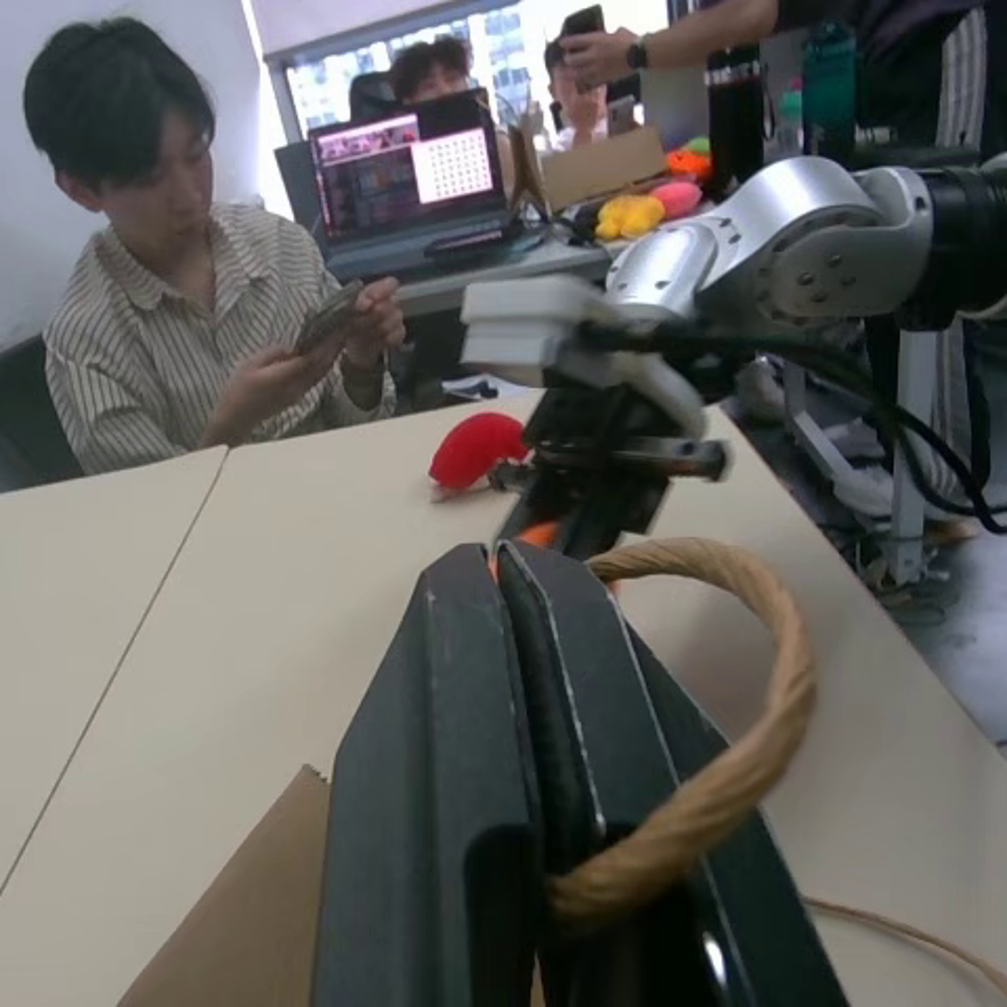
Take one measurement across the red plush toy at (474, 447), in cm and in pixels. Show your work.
Physical span ≈ 4.0 cm
Endpoints: (461, 423), (488, 473)
Span in pixels = √((488 - 461)² + (473 - 423)²) = 57 px
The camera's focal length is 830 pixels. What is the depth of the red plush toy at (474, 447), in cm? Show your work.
Depth = focal length × physical span / span in pixels = 830 × 4.0 / 57 = 58.2 cm
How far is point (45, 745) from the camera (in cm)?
45.6
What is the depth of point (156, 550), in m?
0.639
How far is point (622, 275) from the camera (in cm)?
34.1
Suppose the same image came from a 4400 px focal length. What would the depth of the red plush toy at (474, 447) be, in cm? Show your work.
Depth = focal length × physical span / span in pixels = 4400 × 4.0 / 57 = 308.8 cm
